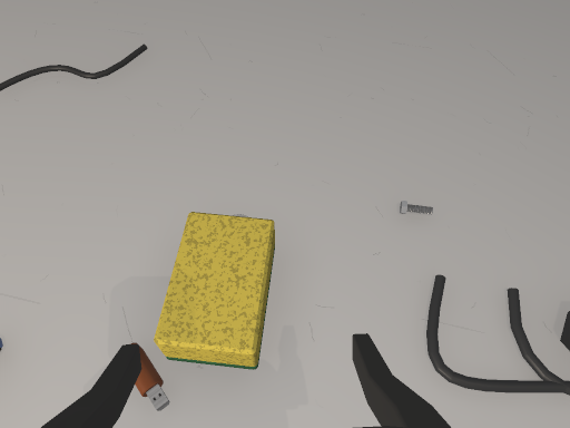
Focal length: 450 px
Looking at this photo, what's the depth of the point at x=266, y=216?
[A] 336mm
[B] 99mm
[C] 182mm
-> [A] 336mm
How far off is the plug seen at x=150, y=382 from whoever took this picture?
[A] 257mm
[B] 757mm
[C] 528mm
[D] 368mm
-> [A] 257mm
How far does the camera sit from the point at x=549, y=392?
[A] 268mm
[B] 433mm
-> [A] 268mm
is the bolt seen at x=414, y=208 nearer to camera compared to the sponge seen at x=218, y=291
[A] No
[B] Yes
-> [A] No
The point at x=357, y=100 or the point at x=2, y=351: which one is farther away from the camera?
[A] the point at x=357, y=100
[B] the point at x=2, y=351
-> [A] the point at x=357, y=100
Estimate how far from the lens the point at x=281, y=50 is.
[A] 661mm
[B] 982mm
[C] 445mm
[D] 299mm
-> [C] 445mm
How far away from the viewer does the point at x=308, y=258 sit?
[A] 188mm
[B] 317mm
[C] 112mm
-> [B] 317mm
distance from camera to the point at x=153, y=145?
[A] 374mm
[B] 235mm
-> [A] 374mm
